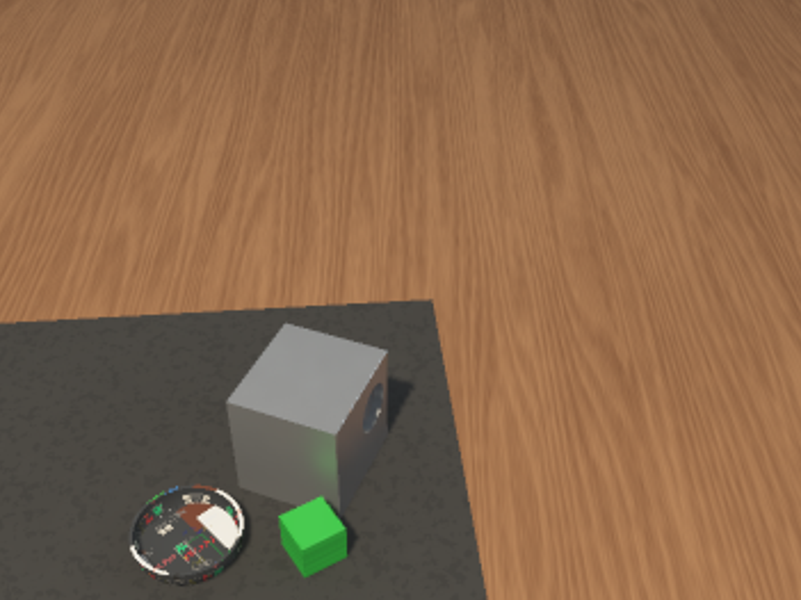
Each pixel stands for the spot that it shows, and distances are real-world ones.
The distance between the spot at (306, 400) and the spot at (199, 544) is 8.6 cm.
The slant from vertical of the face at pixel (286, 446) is 0°.
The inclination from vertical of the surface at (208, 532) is 90°.
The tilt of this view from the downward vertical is 51°.
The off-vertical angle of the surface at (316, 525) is 89°.
